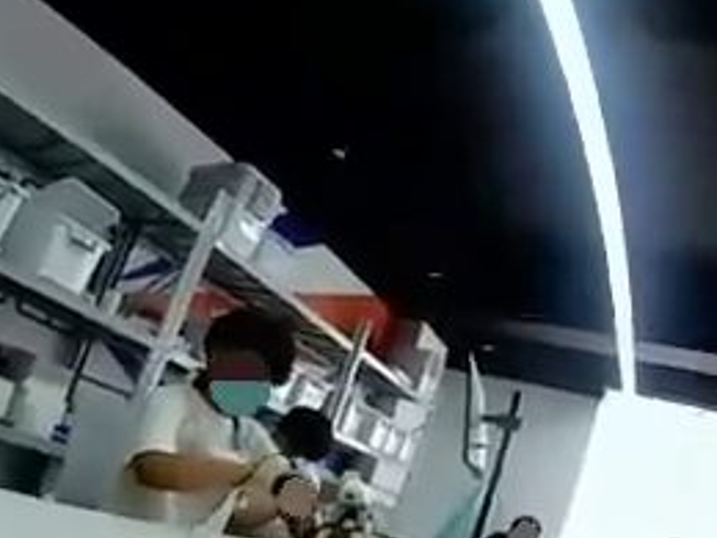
Operator: Check whether the distance from the camera to the point at (621,153) is below 4.6ft.
Robot: No.
Operator: Estimate depth: the point at (95,373). In feet, please.
Robot: Approximately 8.9ft.
Operator: i need the depth for the point at (1,28)
In feet, please.
Robot: Approximately 7.3ft.
Operator: What distance separates the point at (696,437) from the camera? In feet, please.
Robot: Approximately 16.5ft.
Operator: The point at (409,464) vs the point at (268,365): is the first one nearer the camera?
Robot: No.
Operator: In this image, is the point at (635,503) over 30ft away from the camera?
Robot: No.
